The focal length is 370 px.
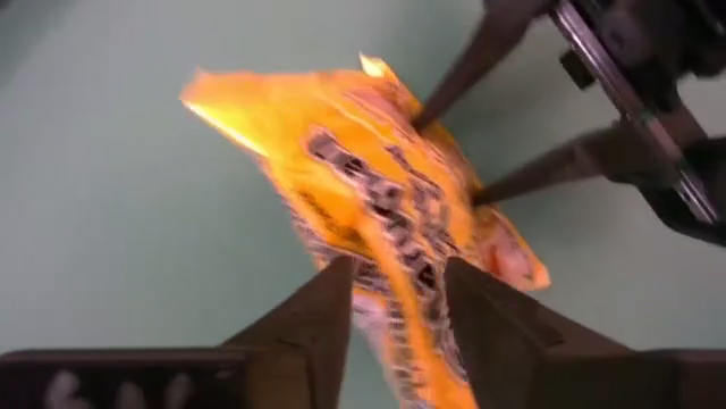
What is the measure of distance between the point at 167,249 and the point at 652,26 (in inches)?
7.81

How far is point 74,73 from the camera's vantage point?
5.78 inches

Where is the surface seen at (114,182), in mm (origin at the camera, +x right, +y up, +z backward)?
(-100, 10, -145)

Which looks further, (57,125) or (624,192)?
(624,192)

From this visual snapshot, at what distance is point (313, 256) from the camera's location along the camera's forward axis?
160mm

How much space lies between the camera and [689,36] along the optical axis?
129 millimetres

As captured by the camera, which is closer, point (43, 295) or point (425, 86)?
point (43, 295)

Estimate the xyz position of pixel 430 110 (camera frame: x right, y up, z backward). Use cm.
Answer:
(2.8, 4.2, -16.0)

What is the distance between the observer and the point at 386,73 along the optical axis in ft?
0.585

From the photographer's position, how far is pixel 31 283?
13.4 centimetres

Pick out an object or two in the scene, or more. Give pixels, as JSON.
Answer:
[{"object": "yellow packet", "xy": [374, 205]}]

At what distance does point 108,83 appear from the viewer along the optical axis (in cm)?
15.0

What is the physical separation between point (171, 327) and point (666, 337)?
9.74 inches

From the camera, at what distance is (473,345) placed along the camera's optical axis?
0.277 ft

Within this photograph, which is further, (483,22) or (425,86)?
(425,86)

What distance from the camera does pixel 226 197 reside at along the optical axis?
0.155 meters

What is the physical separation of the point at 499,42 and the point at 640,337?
6.75 inches

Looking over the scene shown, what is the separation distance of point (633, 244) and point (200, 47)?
0.801 ft
